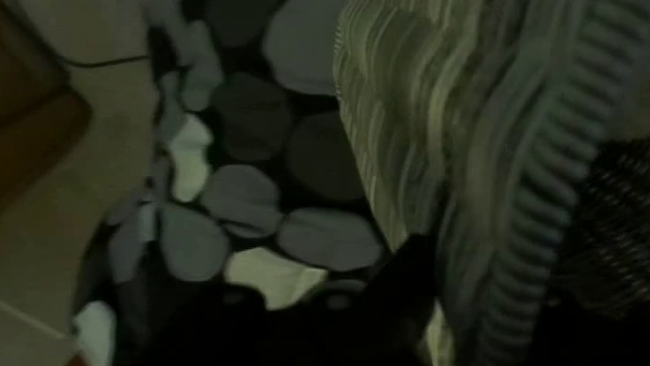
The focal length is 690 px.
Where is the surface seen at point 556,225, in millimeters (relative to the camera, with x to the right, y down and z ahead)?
(36, 7, 108)

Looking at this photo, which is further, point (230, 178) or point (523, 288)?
point (230, 178)

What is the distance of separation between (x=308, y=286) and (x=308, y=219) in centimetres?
8.0

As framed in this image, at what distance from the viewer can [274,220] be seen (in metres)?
0.58

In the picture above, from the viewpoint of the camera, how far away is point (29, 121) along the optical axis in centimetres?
151.8

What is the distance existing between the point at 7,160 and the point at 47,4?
1.195 ft

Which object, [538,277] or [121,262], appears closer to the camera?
[538,277]

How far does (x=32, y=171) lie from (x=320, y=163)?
3.934ft

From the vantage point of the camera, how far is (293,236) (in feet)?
1.91

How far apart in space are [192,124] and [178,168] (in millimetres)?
47

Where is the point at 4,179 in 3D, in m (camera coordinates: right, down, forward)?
(-0.681, -0.008, 1.449)

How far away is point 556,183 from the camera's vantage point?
0.11 m

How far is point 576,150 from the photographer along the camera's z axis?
0.342 feet

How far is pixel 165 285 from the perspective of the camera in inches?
26.98

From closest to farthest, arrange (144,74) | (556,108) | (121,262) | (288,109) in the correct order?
(556,108)
(288,109)
(121,262)
(144,74)

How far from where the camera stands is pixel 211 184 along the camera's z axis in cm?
59.9

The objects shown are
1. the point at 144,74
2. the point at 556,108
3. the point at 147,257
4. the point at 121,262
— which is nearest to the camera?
the point at 556,108

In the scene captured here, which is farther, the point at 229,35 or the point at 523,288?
the point at 229,35

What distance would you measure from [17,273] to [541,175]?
6.659 ft

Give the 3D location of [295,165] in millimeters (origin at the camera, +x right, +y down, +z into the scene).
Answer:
(-24, -14, 556)

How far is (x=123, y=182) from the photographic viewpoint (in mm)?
1726

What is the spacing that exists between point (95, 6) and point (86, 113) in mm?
283

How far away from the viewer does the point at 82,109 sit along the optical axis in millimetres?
1652
